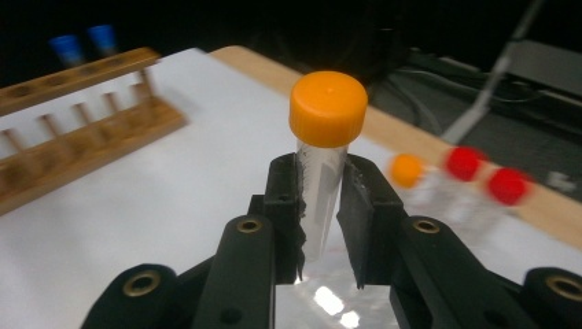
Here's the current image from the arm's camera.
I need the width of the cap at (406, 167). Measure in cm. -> I'd say 1.8 cm.
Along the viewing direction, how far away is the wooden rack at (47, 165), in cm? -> I'd say 31.5 cm.
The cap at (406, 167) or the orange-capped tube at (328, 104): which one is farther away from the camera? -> The cap is deeper.
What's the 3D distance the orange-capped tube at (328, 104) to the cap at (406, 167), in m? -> Looks like 0.129 m.
